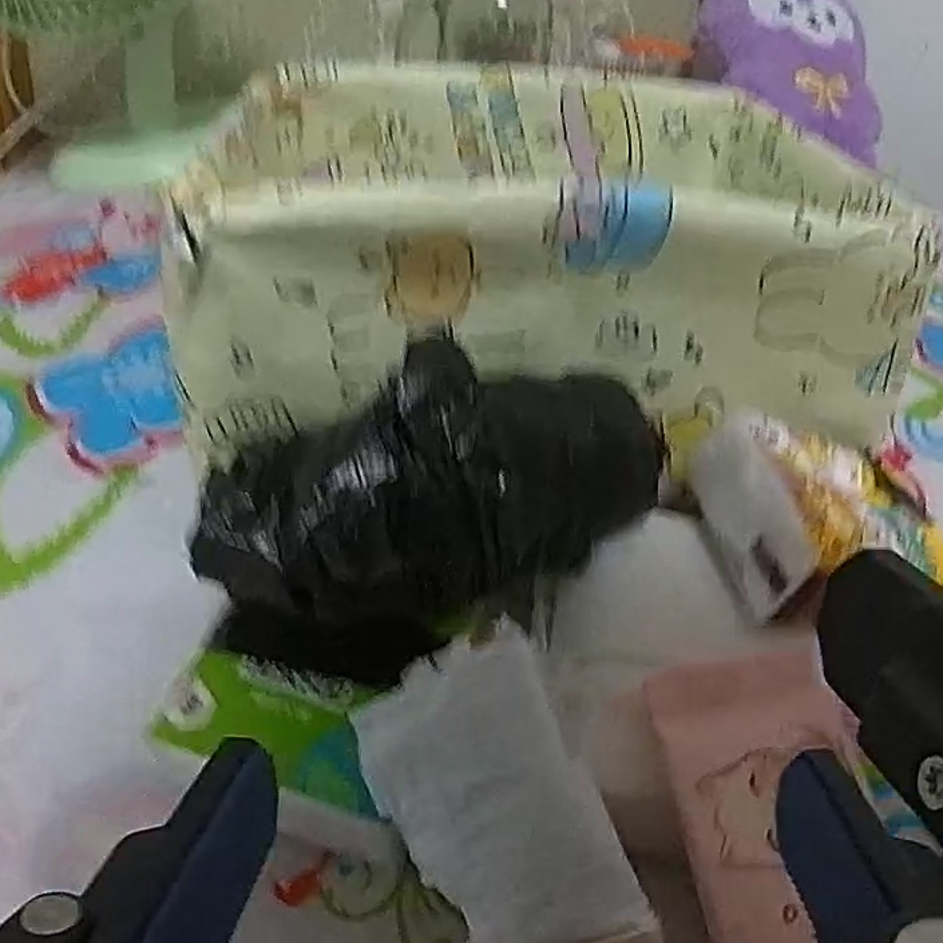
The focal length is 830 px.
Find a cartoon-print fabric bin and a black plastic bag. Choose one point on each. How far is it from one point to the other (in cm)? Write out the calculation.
Cartoon-print fabric bin: pixel (664, 236), depth ≈ 17.3 cm
Black plastic bag: pixel (463, 488), depth ≈ 15.8 cm
Gap across the image ≈ 7.2 cm
Depth gap = 17.3 − 15.8 = 1.5 cm
Straight-line distance = √(gap across the image² + depth gap²) = √(7.2² + 1.5²) = 7.4 cm
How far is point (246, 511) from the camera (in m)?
0.154
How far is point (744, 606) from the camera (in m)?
0.180
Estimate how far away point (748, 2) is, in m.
0.497
